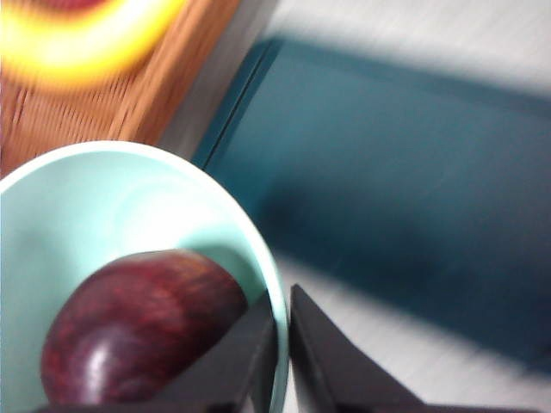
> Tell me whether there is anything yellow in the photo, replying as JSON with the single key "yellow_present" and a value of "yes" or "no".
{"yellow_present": "yes"}
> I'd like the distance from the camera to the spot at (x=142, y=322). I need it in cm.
About 10.4 cm.
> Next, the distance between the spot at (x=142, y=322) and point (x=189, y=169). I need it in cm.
About 4.5 cm.
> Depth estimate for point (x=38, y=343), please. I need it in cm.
About 14.4 cm.
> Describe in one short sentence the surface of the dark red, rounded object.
It looks glossy, with small pale flecks on its dark red surface.
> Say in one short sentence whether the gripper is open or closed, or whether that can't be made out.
It can't be made out clearly, since only dark, blurry parts show at the bottom edge.
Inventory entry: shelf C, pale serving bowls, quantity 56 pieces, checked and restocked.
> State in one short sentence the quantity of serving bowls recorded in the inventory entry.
The entry records 56 pieces.
